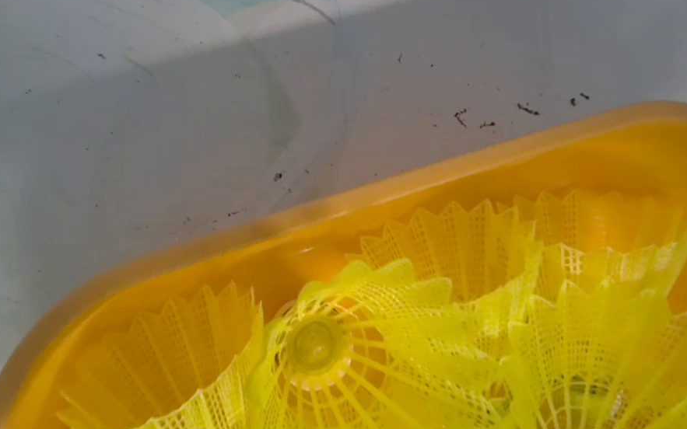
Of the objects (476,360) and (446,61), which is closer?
(476,360)

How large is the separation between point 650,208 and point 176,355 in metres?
0.152

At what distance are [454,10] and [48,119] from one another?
164 millimetres

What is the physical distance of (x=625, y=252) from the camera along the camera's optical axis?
175 millimetres

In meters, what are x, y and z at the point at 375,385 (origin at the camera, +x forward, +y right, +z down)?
(0.170, 0.009, 0.049)

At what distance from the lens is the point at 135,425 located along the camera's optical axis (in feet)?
0.450

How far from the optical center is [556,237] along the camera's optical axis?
0.556 ft

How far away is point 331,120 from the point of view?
204 mm

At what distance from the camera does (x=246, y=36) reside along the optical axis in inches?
7.64

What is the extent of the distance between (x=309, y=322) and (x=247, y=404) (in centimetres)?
3.3

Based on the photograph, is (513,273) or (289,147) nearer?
(513,273)

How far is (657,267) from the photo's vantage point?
0.571ft

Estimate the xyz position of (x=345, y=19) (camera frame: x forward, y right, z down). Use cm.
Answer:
(20.5, 0.0, -7.3)

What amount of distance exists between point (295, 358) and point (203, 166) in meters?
0.073

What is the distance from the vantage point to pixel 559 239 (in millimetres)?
170

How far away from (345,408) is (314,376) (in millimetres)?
13

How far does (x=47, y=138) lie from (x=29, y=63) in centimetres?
2.6

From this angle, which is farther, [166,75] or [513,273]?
[166,75]

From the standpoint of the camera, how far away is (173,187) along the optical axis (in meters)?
0.188

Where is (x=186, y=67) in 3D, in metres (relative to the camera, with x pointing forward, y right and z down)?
(0.188, -0.060, -0.052)

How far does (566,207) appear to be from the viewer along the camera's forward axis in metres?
0.169

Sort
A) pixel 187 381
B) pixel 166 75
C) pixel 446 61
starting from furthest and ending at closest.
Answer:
pixel 446 61 > pixel 166 75 > pixel 187 381

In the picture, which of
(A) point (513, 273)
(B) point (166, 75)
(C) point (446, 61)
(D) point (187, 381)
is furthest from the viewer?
(C) point (446, 61)
